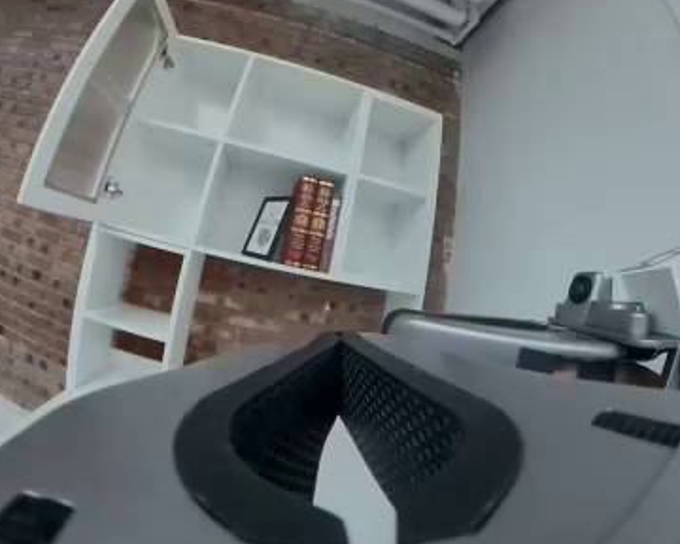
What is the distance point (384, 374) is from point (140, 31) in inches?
35.38

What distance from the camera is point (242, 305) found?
3.488ft

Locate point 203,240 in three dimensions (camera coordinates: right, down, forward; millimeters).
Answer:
(-417, -80, 822)

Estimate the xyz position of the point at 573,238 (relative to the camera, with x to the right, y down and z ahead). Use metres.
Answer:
(0.707, -0.059, 0.735)

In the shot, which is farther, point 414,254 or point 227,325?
point 227,325

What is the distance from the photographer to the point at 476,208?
116.1cm

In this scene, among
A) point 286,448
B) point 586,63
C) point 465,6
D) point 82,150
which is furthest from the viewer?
point 465,6

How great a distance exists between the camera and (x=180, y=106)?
0.85 meters

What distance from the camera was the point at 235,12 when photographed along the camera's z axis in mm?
929

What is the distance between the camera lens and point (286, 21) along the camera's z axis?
3.273 ft

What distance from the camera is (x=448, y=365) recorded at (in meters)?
0.10

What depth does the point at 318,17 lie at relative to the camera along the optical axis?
1037mm

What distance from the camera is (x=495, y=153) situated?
1050 mm

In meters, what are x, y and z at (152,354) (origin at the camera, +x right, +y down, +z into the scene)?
(-0.672, 0.333, 0.961)

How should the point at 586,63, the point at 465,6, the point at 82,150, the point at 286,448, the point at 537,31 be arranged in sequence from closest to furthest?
the point at 286,448, the point at 82,150, the point at 586,63, the point at 537,31, the point at 465,6

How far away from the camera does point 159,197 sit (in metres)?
0.87

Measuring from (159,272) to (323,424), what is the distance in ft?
3.56

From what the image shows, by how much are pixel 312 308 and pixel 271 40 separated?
120.7cm

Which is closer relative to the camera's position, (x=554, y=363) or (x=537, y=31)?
(x=554, y=363)

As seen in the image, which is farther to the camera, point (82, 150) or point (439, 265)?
point (439, 265)

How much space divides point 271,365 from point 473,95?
1.58 metres

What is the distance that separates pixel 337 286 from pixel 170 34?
1.08 meters

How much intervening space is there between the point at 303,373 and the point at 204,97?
1156 mm
